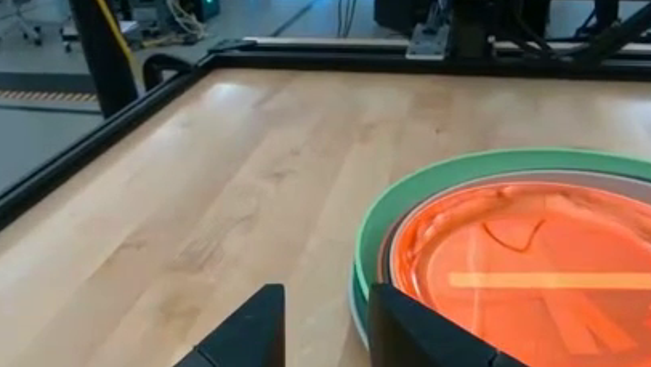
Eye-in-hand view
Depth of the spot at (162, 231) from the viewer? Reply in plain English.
Around 0.408 m.
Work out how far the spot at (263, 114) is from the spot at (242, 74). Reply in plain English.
They're about 0.173 m apart.
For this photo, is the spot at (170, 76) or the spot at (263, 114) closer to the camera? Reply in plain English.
That's the spot at (263, 114).
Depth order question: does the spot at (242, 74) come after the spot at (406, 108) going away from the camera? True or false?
true
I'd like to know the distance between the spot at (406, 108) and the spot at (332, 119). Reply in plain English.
Around 0.092 m.
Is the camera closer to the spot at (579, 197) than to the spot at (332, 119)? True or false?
true
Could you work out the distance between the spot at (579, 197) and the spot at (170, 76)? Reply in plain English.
Best guess: 0.577 m.
